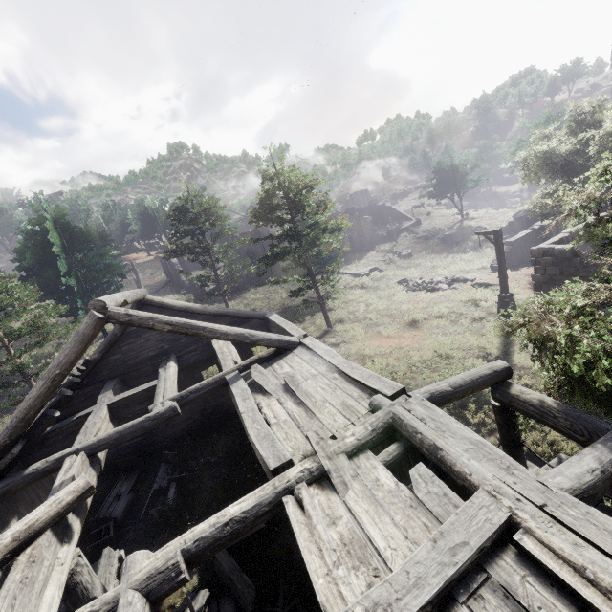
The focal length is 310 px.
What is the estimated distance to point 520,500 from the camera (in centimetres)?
341

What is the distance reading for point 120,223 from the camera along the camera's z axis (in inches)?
2778

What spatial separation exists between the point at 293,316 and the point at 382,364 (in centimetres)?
1027

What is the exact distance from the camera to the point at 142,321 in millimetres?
7707

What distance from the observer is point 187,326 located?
815cm

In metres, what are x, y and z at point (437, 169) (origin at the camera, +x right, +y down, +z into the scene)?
(19.52, -20.23, 45.44)

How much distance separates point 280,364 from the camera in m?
8.70

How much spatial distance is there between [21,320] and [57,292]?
23.9 meters

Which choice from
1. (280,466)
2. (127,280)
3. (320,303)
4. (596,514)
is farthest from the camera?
(127,280)

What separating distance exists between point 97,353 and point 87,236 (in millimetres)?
16239

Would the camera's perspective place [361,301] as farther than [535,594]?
Yes

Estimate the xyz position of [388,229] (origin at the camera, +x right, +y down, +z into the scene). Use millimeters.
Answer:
(12401, -11540, 45875)

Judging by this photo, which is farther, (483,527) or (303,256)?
(303,256)

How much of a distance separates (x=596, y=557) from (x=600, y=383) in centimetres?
240

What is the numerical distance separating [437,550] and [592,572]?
4.23 ft

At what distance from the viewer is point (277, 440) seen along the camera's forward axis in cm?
557

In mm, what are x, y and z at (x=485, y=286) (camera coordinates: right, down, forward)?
(12524, -1369, 21375)

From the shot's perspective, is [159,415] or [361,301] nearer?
[159,415]

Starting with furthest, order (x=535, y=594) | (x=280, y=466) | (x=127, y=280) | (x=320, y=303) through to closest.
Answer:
(x=127, y=280) > (x=320, y=303) > (x=280, y=466) > (x=535, y=594)

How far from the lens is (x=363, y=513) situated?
4047 mm

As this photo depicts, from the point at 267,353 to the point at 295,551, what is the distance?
18.3ft

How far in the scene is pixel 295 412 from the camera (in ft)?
21.0

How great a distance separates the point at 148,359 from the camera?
12.2m
